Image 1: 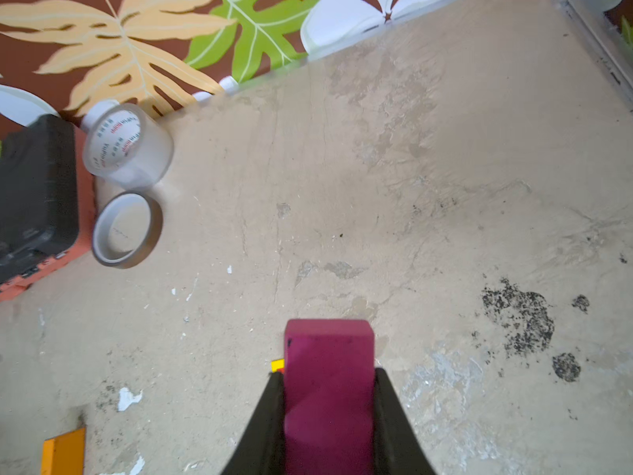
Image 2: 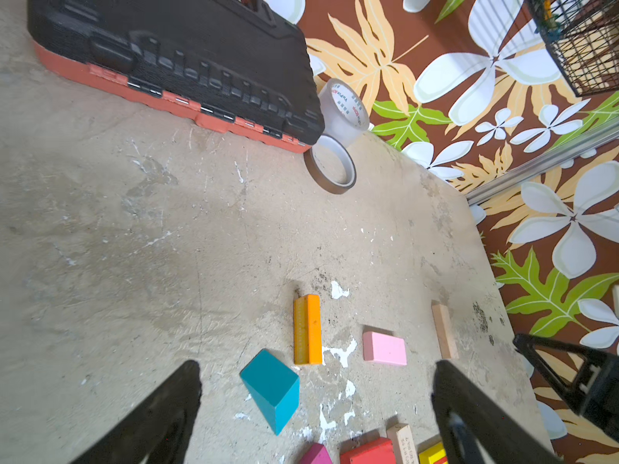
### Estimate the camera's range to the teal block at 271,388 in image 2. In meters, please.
Close to 0.210 metres.

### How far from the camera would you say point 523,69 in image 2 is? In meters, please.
About 0.469 metres.

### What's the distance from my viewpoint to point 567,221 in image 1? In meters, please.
Roughly 0.226 metres from the viewpoint.

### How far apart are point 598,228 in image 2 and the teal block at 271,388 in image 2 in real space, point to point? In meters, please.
Around 0.787 metres, point to point.

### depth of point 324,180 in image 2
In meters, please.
Maybe 0.365 metres.

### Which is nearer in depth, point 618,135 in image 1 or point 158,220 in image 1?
I'd say point 618,135 in image 1.

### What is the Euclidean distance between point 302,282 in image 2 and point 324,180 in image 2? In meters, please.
Around 0.143 metres, point to point.

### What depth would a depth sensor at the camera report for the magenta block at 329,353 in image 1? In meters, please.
Looks like 0.083 metres.

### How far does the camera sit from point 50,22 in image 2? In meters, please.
Looks like 0.185 metres.

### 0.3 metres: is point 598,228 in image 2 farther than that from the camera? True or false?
true

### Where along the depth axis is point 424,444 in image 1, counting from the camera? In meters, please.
Somewhere near 0.211 metres.

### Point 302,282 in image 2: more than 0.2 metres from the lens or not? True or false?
true

